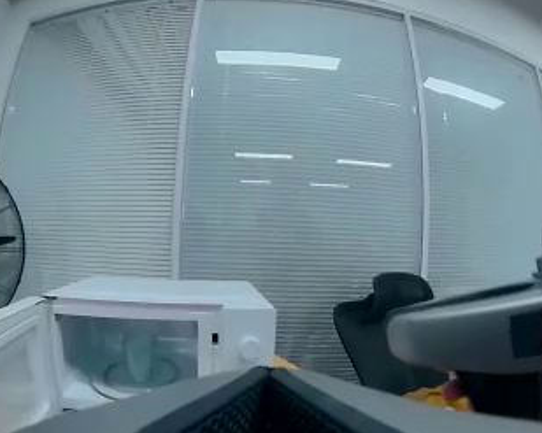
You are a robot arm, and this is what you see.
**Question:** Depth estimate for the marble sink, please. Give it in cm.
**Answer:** No marble sink in view, so I can't say.

**Question:** Does pixel (342, 37) fall at a range of less than 200 centimeters from the camera?
**Answer:** Yes

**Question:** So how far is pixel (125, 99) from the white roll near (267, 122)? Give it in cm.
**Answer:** I'd need a view that shows the white roll, and this one doesn't.

